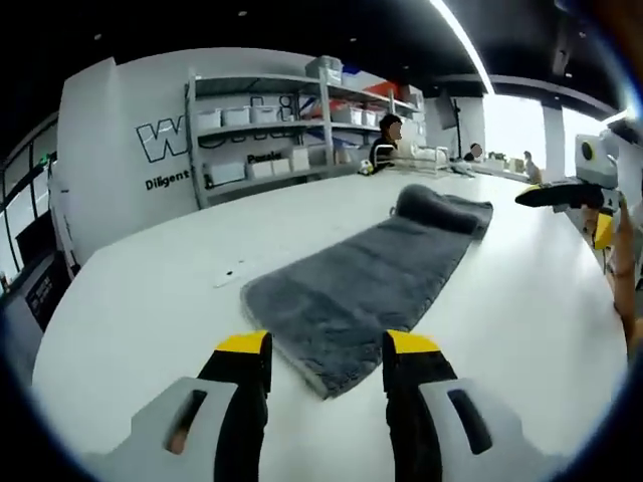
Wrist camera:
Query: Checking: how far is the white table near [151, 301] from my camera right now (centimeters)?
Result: 22.4
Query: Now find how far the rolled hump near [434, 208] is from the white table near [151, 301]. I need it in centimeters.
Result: 50.3
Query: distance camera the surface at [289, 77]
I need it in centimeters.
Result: 182.7
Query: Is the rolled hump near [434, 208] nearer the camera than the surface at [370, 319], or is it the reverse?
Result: surface at [370, 319]
